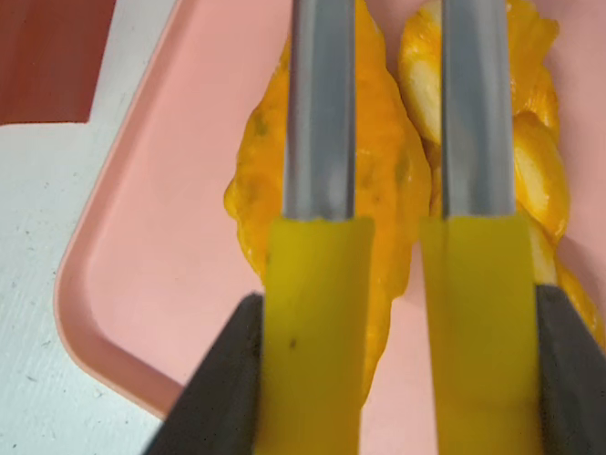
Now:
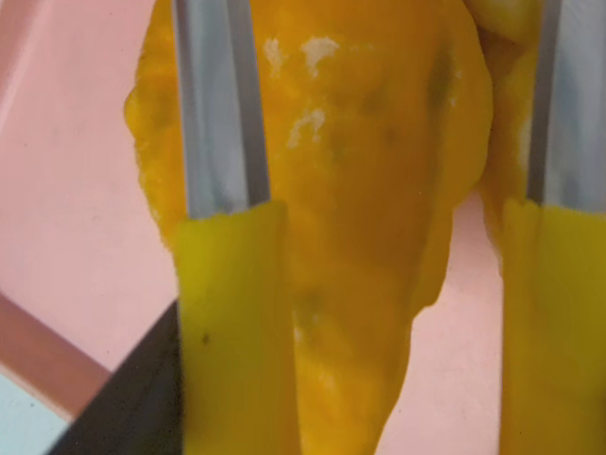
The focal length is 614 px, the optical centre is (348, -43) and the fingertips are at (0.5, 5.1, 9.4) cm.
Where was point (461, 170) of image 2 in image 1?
[415, 218]
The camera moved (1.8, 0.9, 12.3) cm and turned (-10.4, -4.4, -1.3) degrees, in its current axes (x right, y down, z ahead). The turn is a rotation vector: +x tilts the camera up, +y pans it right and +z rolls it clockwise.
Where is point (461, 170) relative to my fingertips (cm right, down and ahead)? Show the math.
Match in image 1: (415, 218)
Lens distortion: small, but non-square pixels can throw off triangulation
Depth by eye ~ 13.0 cm
Right of the camera ~ 2.4 cm
Down from the camera ~ 4.2 cm
Offset = (right, down, depth) - fingertips = (2.4, 4.2, 13.0) - (0.5, 5.1, 9.4) = (1.9, -0.9, 3.6) cm
Would the fingertips close on that exact spot? no
